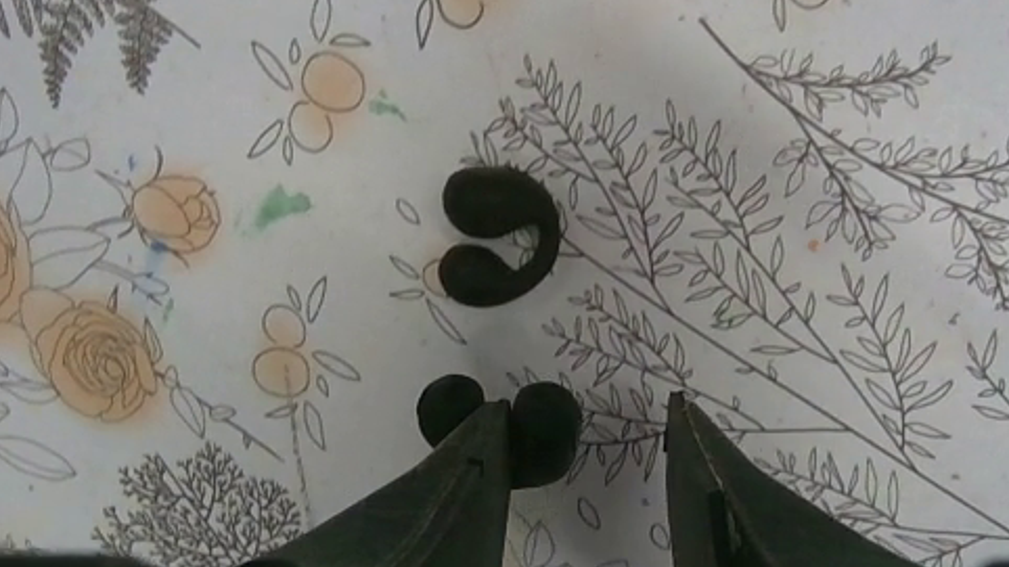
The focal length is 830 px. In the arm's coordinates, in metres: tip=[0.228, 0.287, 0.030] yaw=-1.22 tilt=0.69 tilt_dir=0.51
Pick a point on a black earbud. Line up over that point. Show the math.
Black earbud: at (490, 201)
Where the gripper would land: (599, 394)
Error right in the image ≈ -0.020 m
Error up in the image ≈ 0.039 m
Image right, in the arm's axes = (cos(yaw), sin(yaw)) = (cos(-1.22), sin(-1.22)) = (0.344, -0.939)
Image up, in the arm's axes = (-sin(yaw), cos(yaw)) = (0.939, 0.344)
Move = error right × image right + error up × image up = -0.020 × (0.344, -0.939) + 0.039 × (0.939, 0.344) = (0.030, 0.032) m
New position = tip + move = (0.228, 0.287) + (0.030, 0.032) = (0.258, 0.319) m
Length of the move = √(0.030² + 0.032²) = 0.044 m
Lined up before moving (within 0.02 m)? 0.044 ≥ 0.02, so no
